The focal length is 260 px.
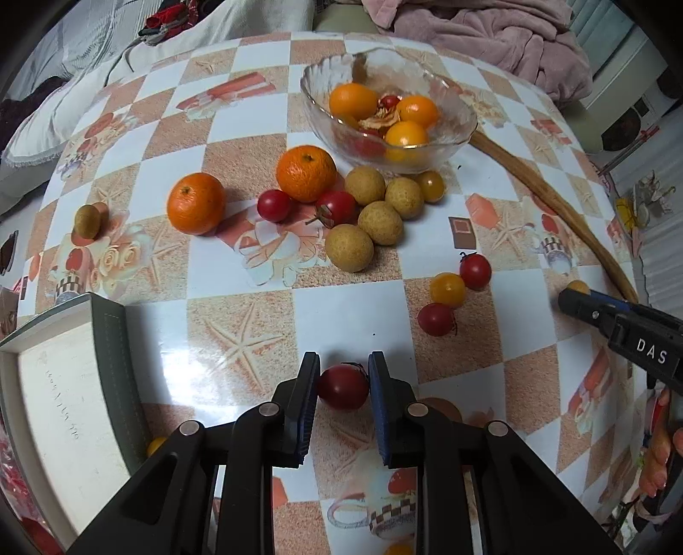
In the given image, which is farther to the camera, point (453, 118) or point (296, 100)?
point (296, 100)

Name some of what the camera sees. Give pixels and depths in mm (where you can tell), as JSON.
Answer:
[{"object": "red cherry tomato", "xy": [343, 386], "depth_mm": 107}, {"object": "glass bowl", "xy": [452, 141]}, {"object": "pink blanket", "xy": [491, 33]}]

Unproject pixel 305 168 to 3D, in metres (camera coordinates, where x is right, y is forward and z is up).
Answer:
(-0.022, 0.137, 0.070)

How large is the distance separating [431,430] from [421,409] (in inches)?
0.41

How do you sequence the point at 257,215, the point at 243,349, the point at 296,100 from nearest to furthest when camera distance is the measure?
the point at 243,349 → the point at 257,215 → the point at 296,100

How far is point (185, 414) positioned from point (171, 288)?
0.077m

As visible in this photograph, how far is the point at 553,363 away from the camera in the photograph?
0.156m

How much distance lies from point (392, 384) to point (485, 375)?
9.3 centimetres

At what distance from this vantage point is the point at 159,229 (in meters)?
0.147

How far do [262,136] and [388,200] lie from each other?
0.376ft

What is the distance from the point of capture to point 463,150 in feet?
0.642

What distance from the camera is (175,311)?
136 mm

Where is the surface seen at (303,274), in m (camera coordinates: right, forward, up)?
(-0.023, 0.151, 0.010)

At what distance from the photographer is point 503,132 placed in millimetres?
216

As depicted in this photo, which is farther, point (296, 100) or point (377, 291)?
point (296, 100)

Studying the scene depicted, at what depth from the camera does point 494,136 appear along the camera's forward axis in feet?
0.693

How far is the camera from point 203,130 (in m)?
0.171

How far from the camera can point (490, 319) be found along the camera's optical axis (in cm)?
15.8
